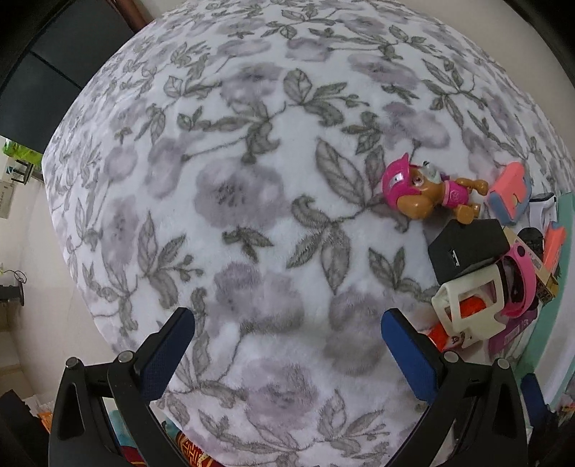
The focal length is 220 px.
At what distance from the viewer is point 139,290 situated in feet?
0.559

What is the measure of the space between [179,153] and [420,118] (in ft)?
0.746

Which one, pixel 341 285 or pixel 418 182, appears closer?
pixel 418 182

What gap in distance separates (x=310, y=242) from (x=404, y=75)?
0.209 meters

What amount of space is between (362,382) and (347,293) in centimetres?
7.5

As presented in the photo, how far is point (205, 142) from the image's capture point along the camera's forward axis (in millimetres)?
173

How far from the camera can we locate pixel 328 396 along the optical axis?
0.143 m

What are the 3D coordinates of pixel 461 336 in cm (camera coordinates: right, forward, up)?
(13.0, 11.6, -6.6)

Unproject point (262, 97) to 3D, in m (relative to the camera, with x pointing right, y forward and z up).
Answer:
(-0.023, 0.171, 0.139)

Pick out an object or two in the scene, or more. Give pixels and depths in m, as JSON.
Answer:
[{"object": "floral blanket", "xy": [252, 180], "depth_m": 0.165}]

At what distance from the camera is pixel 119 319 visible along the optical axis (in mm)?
171

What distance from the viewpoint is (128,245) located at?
176 millimetres

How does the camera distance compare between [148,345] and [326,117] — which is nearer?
[148,345]

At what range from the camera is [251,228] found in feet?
0.530

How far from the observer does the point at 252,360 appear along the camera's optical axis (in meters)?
0.153

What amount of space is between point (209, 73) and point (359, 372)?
0.330 m

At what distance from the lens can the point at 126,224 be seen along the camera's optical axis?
17.8 centimetres

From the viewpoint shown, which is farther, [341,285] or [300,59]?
[300,59]
